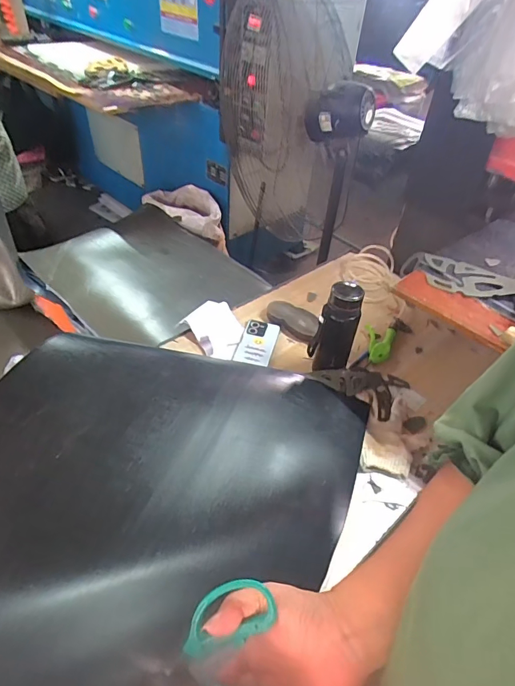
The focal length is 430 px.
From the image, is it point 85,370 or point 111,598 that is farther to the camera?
point 85,370

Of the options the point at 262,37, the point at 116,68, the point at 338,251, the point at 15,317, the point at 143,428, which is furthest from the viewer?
the point at 338,251

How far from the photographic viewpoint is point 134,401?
712mm

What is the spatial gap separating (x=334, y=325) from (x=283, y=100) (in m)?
0.859

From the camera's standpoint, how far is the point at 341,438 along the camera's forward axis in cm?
79.1

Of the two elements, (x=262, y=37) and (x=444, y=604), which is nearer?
(x=444, y=604)

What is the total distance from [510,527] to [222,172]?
2.094m

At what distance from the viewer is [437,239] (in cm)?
118.3

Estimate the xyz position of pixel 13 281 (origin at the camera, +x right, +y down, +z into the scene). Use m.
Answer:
(-1.006, -0.256, 1.763)

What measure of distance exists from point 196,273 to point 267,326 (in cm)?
58.2

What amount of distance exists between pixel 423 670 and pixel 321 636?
0.090 m

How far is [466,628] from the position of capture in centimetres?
22.1

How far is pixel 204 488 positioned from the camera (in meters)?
0.649

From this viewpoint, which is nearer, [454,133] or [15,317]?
[454,133]

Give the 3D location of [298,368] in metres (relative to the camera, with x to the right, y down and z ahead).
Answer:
(0.091, 0.058, 0.954)

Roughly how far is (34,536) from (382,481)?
1.815ft

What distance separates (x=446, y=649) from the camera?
0.226 meters

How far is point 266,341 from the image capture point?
3.340 ft

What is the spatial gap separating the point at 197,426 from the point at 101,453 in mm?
159

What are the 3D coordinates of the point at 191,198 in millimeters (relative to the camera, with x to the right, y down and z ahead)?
(-336, -738, 2176)

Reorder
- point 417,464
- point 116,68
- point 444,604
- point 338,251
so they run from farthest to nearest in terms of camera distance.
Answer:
point 338,251 > point 116,68 > point 417,464 > point 444,604

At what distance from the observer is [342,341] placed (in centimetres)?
87.2

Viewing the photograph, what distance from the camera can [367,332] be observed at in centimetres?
109.6
